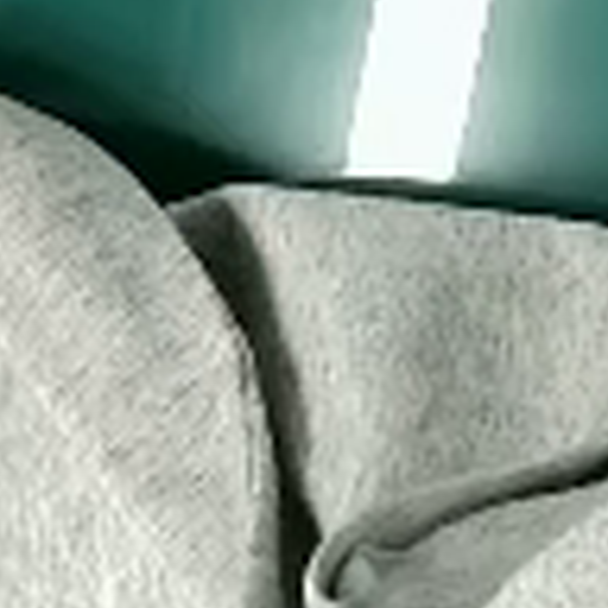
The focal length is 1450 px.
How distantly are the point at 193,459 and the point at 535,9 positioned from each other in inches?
4.45

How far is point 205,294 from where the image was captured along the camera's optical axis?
29.9cm

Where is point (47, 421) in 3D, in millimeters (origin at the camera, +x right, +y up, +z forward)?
(-58, -26, 326)

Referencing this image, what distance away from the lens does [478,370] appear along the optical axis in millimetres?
285

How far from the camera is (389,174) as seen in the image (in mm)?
304

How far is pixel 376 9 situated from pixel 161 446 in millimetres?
100

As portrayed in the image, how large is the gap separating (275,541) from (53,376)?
0.060 meters

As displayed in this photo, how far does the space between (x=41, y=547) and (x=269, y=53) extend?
12.5cm

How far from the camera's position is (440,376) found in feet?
0.940

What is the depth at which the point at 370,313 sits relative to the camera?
0.289m

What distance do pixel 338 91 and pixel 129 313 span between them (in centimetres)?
6.3

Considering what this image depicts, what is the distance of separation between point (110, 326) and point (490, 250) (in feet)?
0.264

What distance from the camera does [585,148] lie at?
28.8 centimetres

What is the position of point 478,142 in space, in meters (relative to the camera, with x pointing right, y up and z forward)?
(0.034, 0.032, 0.296)

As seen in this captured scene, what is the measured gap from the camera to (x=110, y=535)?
327 millimetres

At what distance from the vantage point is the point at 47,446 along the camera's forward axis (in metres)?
0.329

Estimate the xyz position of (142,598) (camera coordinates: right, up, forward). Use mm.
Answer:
(-37, -68, 328)

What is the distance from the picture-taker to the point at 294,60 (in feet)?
1.008
